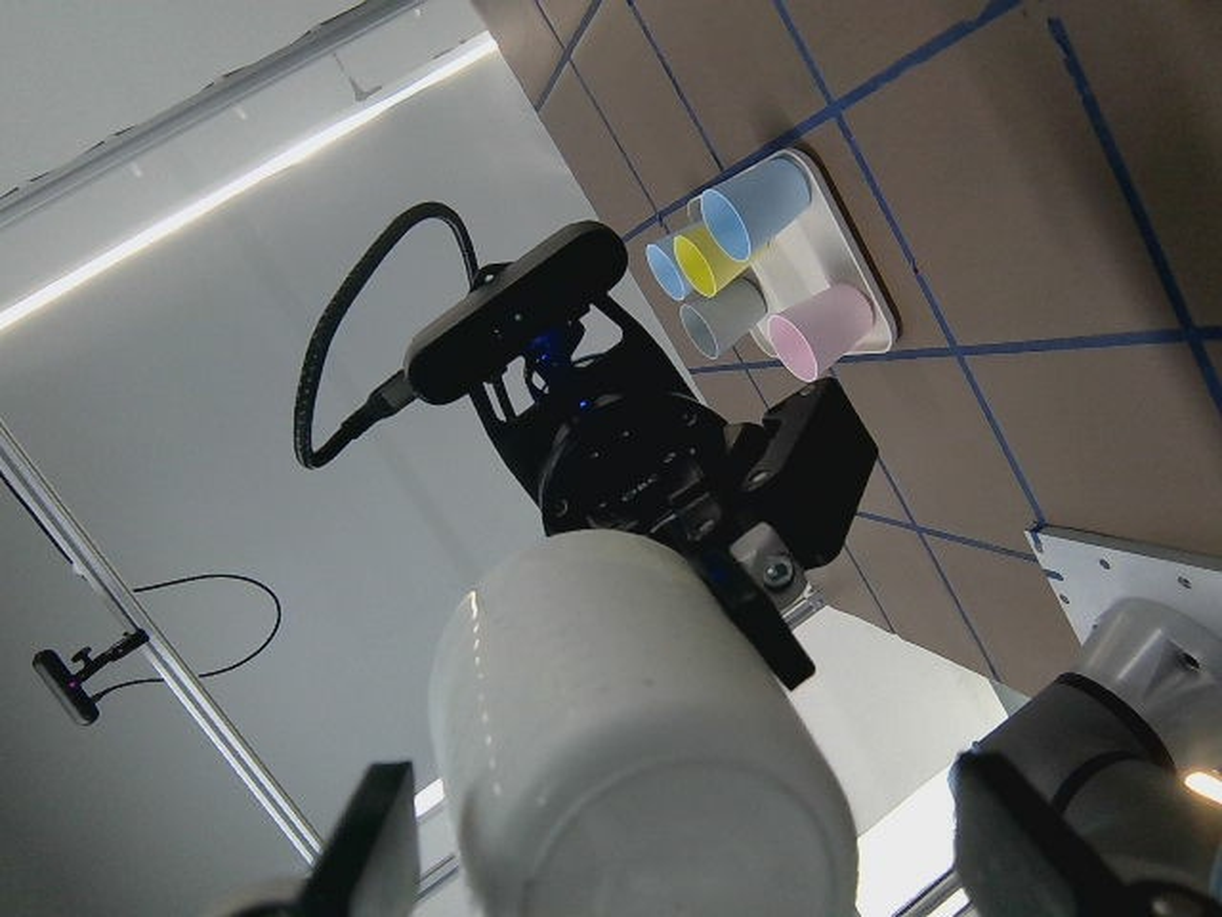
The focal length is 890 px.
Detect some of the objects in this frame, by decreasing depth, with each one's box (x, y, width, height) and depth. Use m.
1. blue cup: [645, 225, 48, 77], 1.061 m
2. gray cup: [680, 277, 88, 82], 1.059 m
3. yellow cup: [674, 224, 74, 74], 0.976 m
4. white tray: [747, 149, 150, 208], 0.893 m
5. blue cup: [701, 155, 110, 107], 0.818 m

